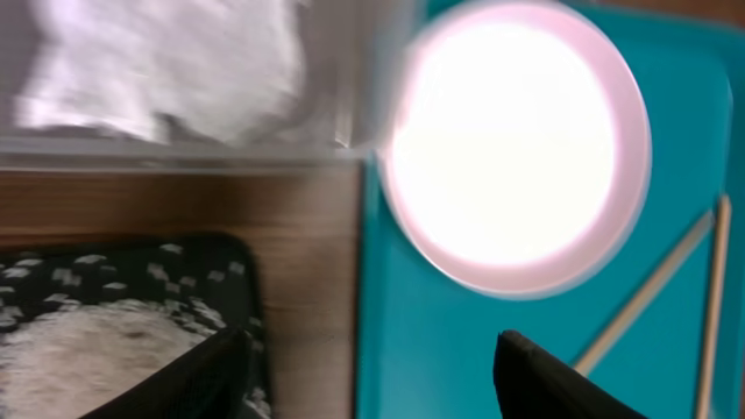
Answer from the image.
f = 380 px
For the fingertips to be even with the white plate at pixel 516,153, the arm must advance 17.6cm.
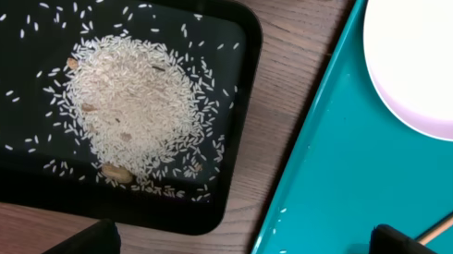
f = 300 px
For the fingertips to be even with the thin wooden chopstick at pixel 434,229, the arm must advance 15.3cm.
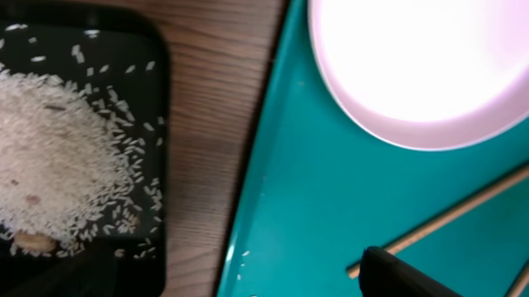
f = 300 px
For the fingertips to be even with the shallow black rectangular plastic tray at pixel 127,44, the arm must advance 12.0cm.
